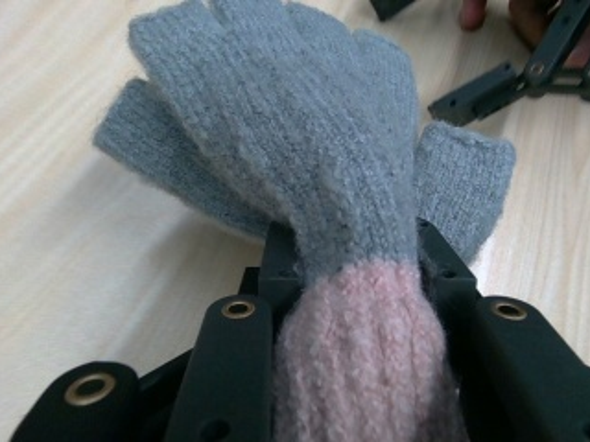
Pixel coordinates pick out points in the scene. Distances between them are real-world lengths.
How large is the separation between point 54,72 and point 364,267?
0.175 metres

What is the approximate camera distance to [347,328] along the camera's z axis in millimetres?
70

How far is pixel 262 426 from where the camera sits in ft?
0.160

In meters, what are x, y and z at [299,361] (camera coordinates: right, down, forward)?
(0.001, 0.025, 0.070)

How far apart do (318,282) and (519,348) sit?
0.037 metres

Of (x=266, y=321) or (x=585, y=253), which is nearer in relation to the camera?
(x=266, y=321)

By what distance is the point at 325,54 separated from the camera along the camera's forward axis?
10.6 cm

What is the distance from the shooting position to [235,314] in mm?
73

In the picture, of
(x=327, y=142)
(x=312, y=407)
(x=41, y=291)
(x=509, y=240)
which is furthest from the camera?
(x=509, y=240)

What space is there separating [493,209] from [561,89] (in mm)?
88

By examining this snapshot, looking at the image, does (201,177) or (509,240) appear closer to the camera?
(201,177)

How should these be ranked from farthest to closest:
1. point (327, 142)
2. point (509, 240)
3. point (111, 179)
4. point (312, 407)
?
point (509, 240) → point (111, 179) → point (327, 142) → point (312, 407)

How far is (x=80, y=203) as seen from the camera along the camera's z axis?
15.7 centimetres

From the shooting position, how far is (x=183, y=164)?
108mm

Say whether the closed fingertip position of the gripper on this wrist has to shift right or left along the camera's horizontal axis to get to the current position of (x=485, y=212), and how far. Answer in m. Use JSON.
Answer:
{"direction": "right", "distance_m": 0.046}

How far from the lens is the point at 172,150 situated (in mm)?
108

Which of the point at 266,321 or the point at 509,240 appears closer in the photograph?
the point at 266,321

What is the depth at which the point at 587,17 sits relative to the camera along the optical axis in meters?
0.165

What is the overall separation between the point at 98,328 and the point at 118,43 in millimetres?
135

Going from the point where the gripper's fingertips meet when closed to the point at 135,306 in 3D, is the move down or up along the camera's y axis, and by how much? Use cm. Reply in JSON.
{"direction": "down", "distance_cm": 2.3}

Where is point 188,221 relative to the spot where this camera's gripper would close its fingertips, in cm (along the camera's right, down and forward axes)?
(-5.7, -0.7, 4.8)

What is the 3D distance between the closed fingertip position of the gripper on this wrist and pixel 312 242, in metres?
0.029

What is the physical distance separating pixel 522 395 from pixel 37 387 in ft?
0.455

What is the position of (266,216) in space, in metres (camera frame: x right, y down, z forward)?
(-0.007, -0.001, 0.105)

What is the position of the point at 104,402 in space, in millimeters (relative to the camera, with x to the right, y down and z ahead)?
(-26, 25, 56)

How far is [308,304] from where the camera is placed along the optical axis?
3.03 inches

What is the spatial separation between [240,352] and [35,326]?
10.8cm
